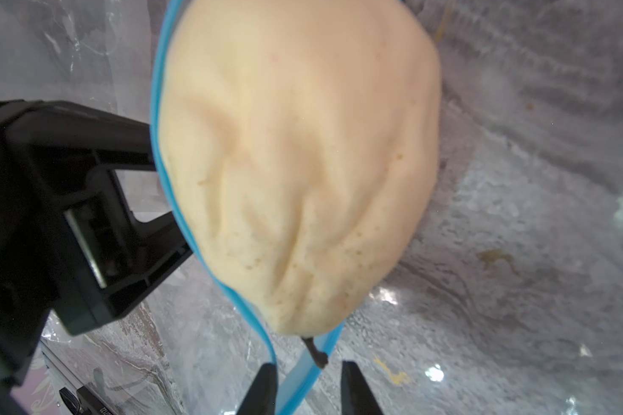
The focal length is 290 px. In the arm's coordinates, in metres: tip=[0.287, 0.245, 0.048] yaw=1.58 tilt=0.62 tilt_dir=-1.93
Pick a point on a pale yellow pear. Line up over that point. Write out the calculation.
Pale yellow pear: pixel (295, 165)
Going straight down, the gripper lands at: (356, 321)
Offset right in the image ≈ 0.010 m (measured in the arm's xy plane; from this camera angle, the point appears left of the landing spot)
Offset up in the image ≈ 0.068 m
Image right, in the arm's axes = (cos(yaw), sin(yaw)) = (cos(1.58), sin(1.58)) = (-0.009, 1.000)
Image up, in the arm's axes = (-sin(yaw), cos(yaw)) = (-1.000, -0.009)
Move = offset right × image right + offset up × image up = 0.010 × (-0.009, 1.000) + 0.068 × (-1.000, -0.009) = (-0.068, 0.009) m
Goal = tip + move = (0.287, 0.245) + (-0.068, 0.009) = (0.219, 0.254) m
Distance to move = √((-0.068)² + 0.009²) = 0.069 m
Already lined up (within 0.02 m)? 0.069 ≥ 0.02, so no
